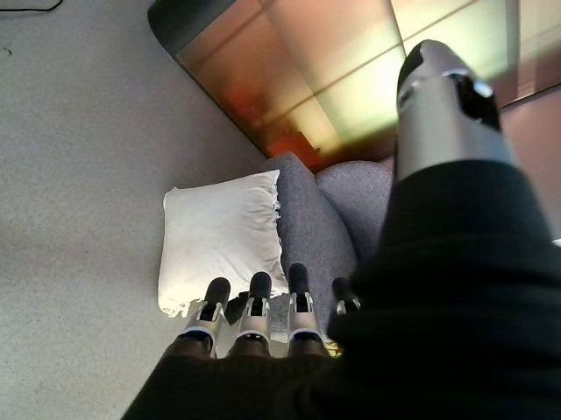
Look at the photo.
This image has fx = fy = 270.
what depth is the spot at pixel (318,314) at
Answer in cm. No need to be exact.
Around 80 centimeters.
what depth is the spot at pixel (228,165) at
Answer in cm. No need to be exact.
Around 133 centimeters.
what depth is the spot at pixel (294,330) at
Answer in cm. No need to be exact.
Around 11 centimeters.
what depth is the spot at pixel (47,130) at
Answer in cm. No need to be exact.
Around 74 centimeters.
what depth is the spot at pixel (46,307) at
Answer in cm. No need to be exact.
Around 63 centimeters.
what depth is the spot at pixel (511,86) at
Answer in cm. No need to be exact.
Around 136 centimeters.
